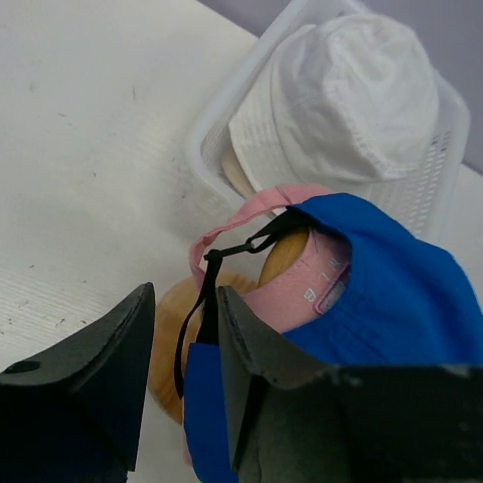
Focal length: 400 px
left/right distance from the fingertips to the white floppy hat
In m, please. Answer: right 0.123 meters
How far does the hand need to go straight ahead to be even with the white floppy hat in m? Answer: 0.234 meters
